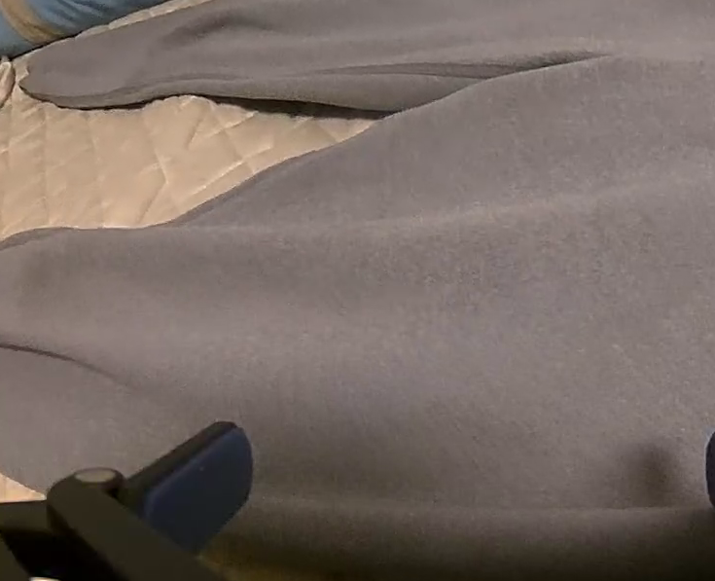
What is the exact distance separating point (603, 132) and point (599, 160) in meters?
0.015

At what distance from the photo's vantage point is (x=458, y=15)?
0.408 metres

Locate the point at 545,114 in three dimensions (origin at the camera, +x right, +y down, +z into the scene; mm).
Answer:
(69, -66, 260)

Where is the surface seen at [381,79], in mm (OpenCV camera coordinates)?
(10, -106, 355)

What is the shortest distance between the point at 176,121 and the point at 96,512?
0.398 meters

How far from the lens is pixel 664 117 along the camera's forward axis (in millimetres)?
240

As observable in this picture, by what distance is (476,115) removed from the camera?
268 mm

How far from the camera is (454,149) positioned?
0.261 meters

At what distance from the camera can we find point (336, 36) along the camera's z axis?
441 mm

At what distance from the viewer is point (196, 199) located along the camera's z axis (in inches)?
15.14

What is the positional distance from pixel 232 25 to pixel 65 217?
17.7cm

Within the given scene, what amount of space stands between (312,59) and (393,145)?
0.601ft

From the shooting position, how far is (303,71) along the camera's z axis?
0.405 meters

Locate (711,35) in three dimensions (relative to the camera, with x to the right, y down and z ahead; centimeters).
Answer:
(15.9, -11.8, 28.9)

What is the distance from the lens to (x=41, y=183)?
505 mm

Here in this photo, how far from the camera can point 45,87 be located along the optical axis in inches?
25.29
